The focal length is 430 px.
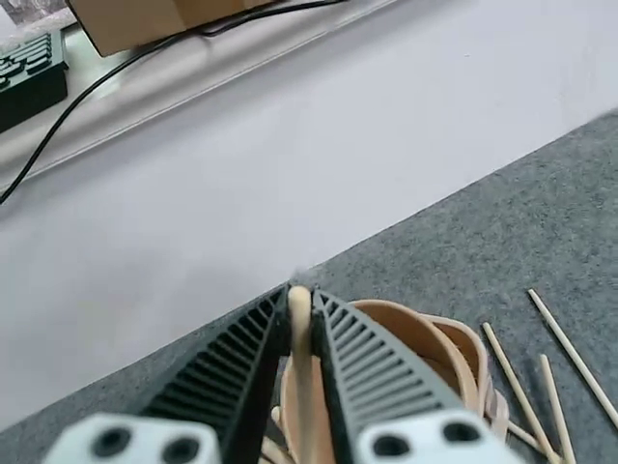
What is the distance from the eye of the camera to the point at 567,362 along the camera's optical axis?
13.48 inches

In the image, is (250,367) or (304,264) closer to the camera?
(250,367)

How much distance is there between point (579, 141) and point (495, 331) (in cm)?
25.9

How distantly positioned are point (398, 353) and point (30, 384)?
1.507ft

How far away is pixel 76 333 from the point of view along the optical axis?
16.11 inches

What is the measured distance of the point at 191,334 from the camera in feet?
1.557

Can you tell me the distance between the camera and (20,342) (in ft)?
1.282

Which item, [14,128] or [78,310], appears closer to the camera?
[14,128]

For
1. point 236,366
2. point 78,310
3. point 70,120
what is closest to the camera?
point 236,366

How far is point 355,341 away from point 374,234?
39.2 centimetres

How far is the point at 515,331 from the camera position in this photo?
371mm

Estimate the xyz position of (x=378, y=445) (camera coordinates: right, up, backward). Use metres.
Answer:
(0.012, -0.036, -0.075)

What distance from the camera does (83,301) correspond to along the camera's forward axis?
388 mm

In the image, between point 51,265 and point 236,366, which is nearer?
point 236,366

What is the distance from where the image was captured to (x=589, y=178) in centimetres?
45.2

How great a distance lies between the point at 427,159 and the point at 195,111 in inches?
9.62

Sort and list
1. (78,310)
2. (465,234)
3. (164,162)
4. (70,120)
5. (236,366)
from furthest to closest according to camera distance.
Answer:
(465,234)
(78,310)
(164,162)
(70,120)
(236,366)

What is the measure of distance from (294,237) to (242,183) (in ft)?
0.304

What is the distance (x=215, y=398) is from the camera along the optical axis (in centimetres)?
8.9

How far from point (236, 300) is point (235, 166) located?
0.165 m

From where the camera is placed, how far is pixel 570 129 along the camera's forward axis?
0.508m

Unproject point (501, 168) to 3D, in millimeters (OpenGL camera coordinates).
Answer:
(219, 72, -498)

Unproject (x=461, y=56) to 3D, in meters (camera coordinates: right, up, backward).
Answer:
(0.137, 0.158, -0.395)
